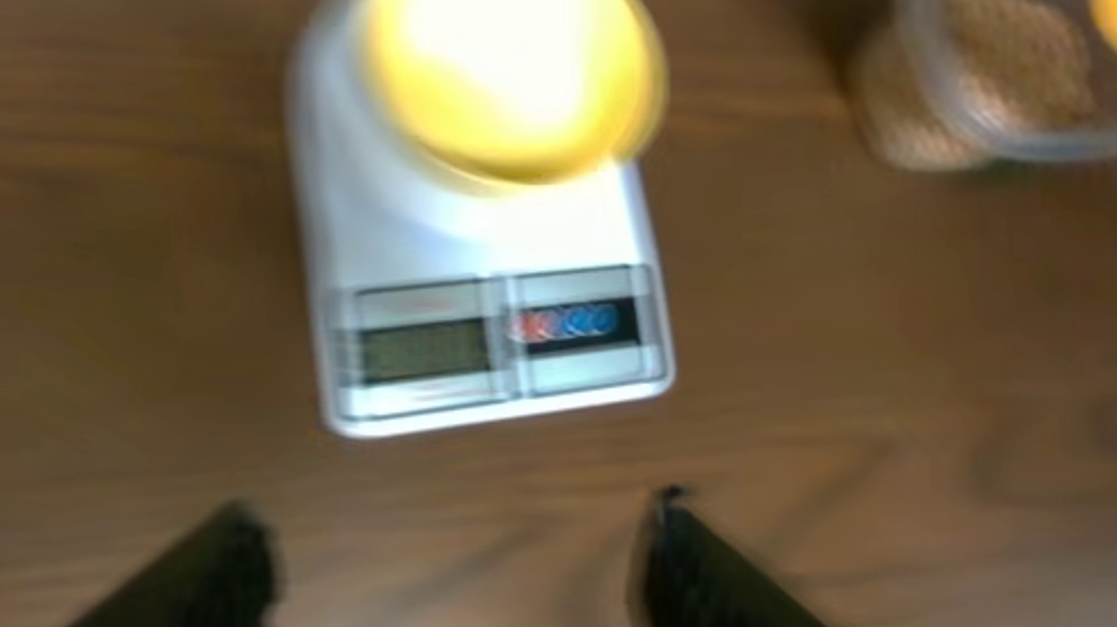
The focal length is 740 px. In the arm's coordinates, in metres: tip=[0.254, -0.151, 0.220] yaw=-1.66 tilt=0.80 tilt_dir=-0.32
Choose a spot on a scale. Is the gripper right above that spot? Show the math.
Scale: pixel (486, 296)
Going straight down, the gripper lands at: (326, 531)
Offset right in the image: about 0.062 m
Offset up in the image: about 0.100 m
Image right, in the arm's axes = (cos(yaw), sin(yaw)) = (cos(-1.66), sin(-1.66)) = (-0.089, -0.996)
Image up, in the arm's axes = (-sin(yaw), cos(yaw)) = (0.996, -0.089)
Move = offset right * image right + offset up * image up = 0.062 * (-0.089, -0.996) + 0.100 * (0.996, -0.089) = (0.094, -0.071) m
Goal = tip + move = (0.254, -0.151) + (0.094, -0.071) = (0.348, -0.222) m
Length of the move = sqrt(0.094^2 + (-0.071)^2) = 0.118 m
Lined up (within 0.02 m)? 0.118 >= 0.02, so no
